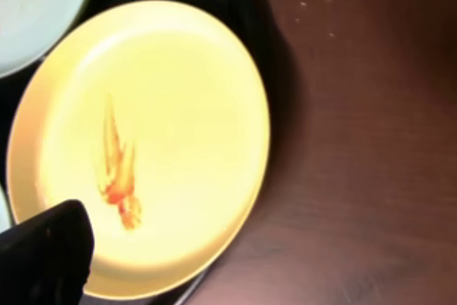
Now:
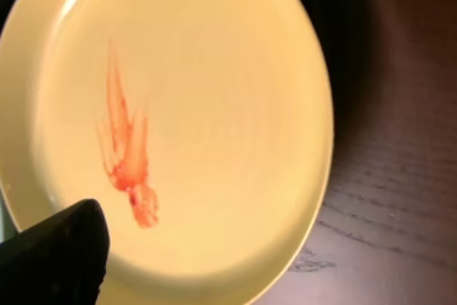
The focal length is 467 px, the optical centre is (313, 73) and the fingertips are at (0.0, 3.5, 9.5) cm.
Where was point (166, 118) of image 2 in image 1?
[150, 146]
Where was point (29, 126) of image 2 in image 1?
[37, 161]
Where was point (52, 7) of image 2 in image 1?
[67, 71]
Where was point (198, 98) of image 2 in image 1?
[174, 127]
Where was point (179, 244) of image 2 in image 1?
[157, 239]
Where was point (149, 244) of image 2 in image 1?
[133, 242]
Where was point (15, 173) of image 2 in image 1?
[23, 199]
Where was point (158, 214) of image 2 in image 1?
[141, 216]
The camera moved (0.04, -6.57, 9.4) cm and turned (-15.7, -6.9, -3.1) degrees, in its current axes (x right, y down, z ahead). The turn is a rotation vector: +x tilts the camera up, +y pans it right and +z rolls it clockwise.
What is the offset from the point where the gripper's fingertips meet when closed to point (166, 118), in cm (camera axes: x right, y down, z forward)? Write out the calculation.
Same point in image 1: (150, 146)
Lens distortion: small
Without the rotation = (150, 146) rotated by (15.7, 6.9, 3.1) degrees = (211, 10)
Shift in y = 10 - 118 = -108 px
Pixels from centre = 10 - 73 = -63 px
Depth = (focal length * move down - pixels from centre * move ahead) / shift = (467 * (-6.57) - (-63) * 9.4) / (-108) = (-3068.19 - (-592.2)) / (-108) = -2475.99 / (-108) = 22.9 cm
Right of the camera = (x - centre x) * depth / focal length = (166 - 313) * 22.9 / 467 = -7.2 cm
Down from the camera = (y - centre y) * depth / focal length = (118 - 73) * 22.9 / 467 = 2.2 cm
Offset = (right, down, depth) - fingertips = (-7.2, 2.2, 22.9) - (0.0, 3.5, 9.5) = (-7.2, -1.3, 13.4) cm
Between the fingers? no
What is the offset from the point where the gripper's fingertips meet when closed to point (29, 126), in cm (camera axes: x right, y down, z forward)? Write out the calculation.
Same point in image 1: (37, 161)
Lens distortion: small
Without the rotation = (37, 161) rotated by (15.7, 6.9, 3.1) degrees = (110, 18)
Shift in y = 18 - 126 = -108 px
Pixels from centre = 18 - 73 = -55 px
Depth = (focal length * move down - pixels from centre * move ahead) / shift = (467 * (-6.57) - (-55) * 9.4) / (-108) = (-3068.19 - (-517)) / (-108) = -2551.19 / (-108) = 23.6 cm
Right of the camera = (x - centre x) * depth / focal length = (29 - 313) * 23.6 / 467 = -14.4 cm
Down from the camera = (y - centre y) * depth / focal length = (126 - 73) * 23.6 / 467 = 2.7 cm
Offset = (right, down, depth) - fingertips = (-14.4, 2.7, 23.6) - (0.0, 3.5, 9.5) = (-14.4, -0.8, 14.1) cm
Between the fingers? no
